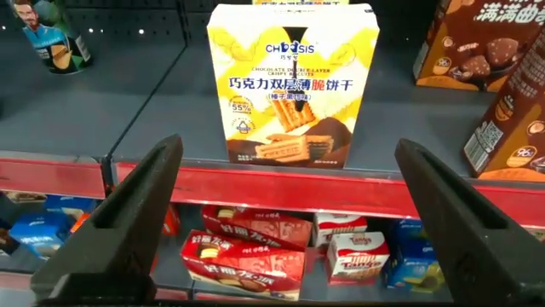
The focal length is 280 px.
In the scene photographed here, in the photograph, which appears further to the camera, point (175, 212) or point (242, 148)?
point (175, 212)

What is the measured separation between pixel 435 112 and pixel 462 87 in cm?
6.9

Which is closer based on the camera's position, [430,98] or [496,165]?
[496,165]

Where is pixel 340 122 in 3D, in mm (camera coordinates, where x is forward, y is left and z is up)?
(228, -56, 24)

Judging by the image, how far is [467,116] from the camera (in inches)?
12.90

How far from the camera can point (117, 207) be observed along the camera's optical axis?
0.082m

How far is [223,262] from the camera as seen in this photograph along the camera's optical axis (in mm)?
510

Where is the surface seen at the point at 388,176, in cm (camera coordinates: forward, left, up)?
(26.4, -11.1, -2.4)

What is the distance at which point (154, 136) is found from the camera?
1.028 ft

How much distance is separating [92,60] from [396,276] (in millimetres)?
654

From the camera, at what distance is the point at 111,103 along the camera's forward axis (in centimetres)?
36.4

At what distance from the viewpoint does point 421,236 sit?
51.8 cm

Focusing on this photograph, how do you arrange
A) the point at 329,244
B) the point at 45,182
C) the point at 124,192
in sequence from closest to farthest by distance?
the point at 124,192, the point at 45,182, the point at 329,244

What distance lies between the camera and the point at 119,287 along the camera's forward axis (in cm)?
6.2

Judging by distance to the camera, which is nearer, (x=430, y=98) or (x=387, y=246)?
(x=430, y=98)

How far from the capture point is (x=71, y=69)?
41.2cm

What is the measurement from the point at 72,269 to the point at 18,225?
2.265 ft

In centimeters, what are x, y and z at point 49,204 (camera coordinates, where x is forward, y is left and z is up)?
(58.2, 46.7, -11.1)

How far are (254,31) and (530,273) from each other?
6.81 inches

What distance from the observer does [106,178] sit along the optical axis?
298mm

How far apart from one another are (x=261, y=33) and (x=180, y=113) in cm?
19.4

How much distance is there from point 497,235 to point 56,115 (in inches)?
17.18

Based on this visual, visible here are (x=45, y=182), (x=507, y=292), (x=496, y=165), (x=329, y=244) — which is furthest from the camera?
(x=329, y=244)
